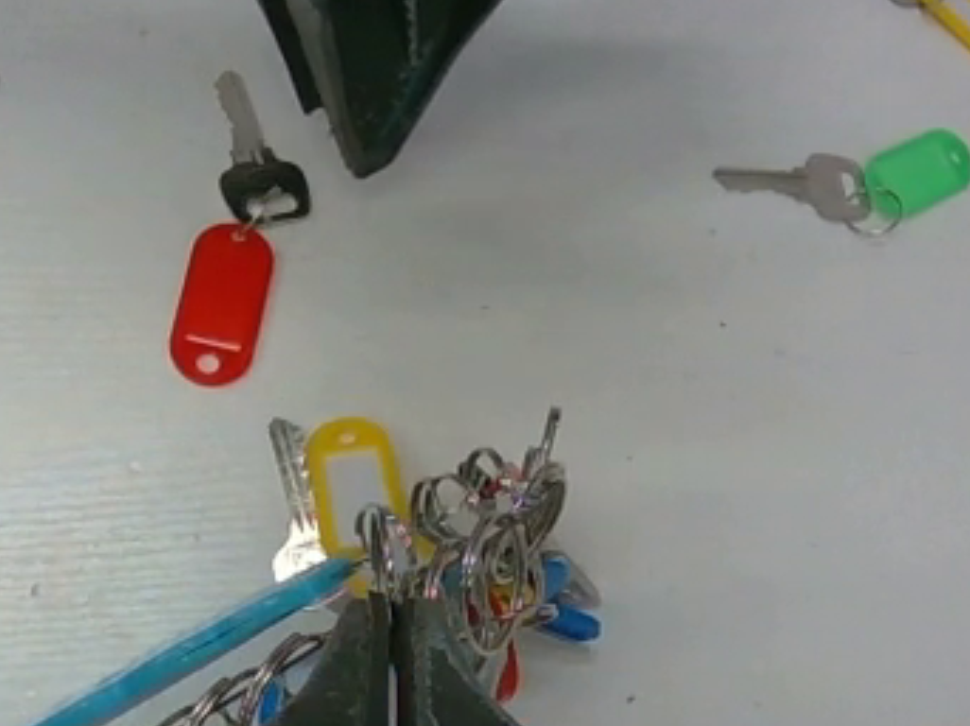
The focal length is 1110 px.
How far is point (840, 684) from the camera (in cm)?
29.8
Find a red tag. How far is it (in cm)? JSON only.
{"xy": [219, 319], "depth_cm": 29.7}
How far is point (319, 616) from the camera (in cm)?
27.6
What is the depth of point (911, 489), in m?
0.32
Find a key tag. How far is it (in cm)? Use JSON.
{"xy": [962, 9], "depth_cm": 39.3}
